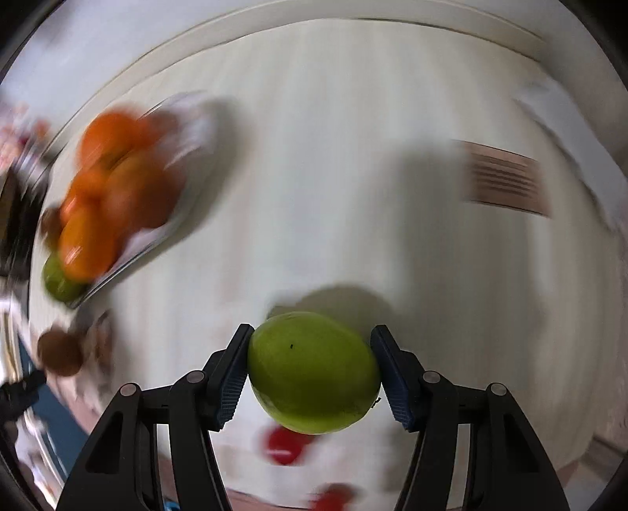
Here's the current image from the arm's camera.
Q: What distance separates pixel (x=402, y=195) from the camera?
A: Roughly 13.5cm
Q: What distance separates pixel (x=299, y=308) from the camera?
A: Roughly 13.7cm
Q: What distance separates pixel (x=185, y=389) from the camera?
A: Roughly 6.6cm
